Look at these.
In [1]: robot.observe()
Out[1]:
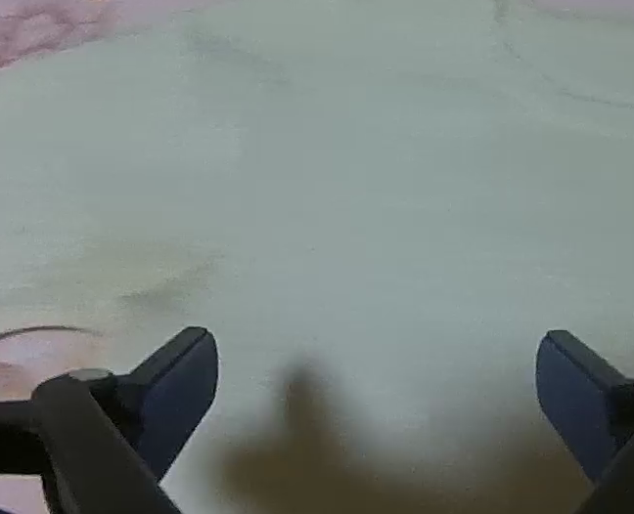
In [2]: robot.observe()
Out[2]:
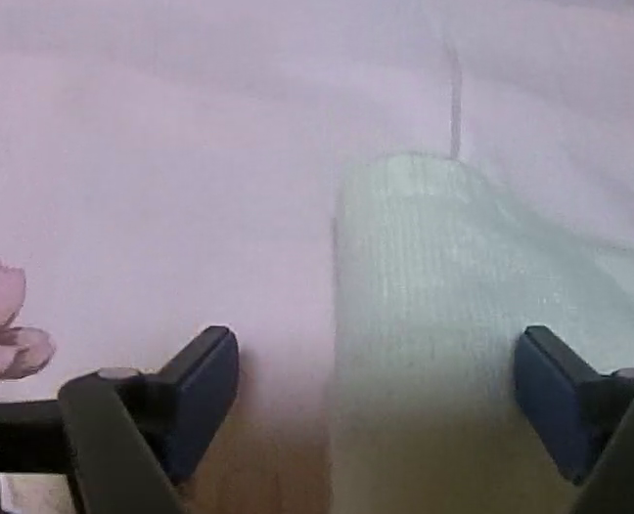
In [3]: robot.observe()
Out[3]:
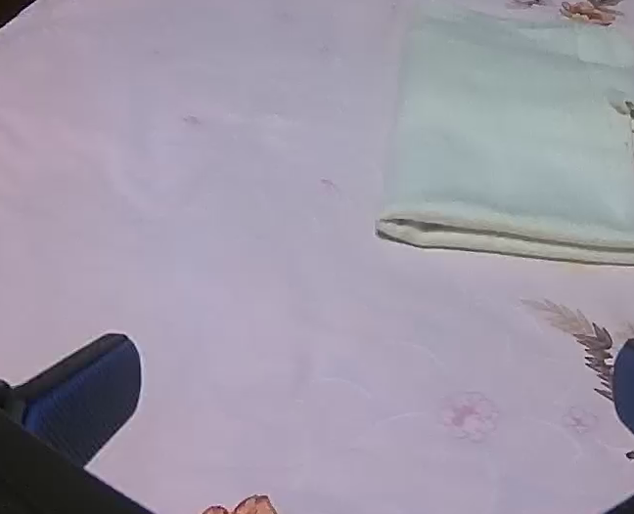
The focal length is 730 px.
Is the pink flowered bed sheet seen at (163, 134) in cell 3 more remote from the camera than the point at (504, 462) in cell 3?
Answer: yep
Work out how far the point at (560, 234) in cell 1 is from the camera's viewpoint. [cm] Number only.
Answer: 23.0
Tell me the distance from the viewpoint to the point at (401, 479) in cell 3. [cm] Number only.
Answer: 34.9
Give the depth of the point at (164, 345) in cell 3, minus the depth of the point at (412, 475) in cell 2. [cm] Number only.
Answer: 26.1
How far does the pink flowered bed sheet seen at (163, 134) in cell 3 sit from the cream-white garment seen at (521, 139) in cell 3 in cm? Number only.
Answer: 26.8
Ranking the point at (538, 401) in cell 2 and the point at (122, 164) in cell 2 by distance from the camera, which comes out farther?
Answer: point at (122, 164) in cell 2
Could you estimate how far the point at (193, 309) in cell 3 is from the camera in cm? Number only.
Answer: 42.7
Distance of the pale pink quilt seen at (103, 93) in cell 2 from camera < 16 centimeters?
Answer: nope
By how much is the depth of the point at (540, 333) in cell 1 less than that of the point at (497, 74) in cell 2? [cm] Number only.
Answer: 6.9
